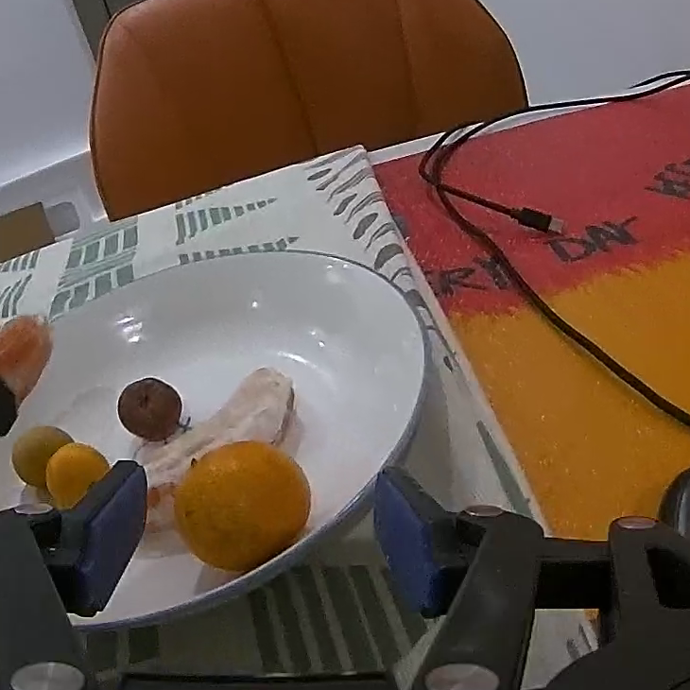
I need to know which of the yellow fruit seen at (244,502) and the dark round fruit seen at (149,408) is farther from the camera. dark round fruit
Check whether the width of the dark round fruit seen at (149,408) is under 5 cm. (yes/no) yes
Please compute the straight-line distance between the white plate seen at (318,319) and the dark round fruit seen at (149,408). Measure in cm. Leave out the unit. 7.9
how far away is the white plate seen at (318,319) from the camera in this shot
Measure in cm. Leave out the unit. 29.4
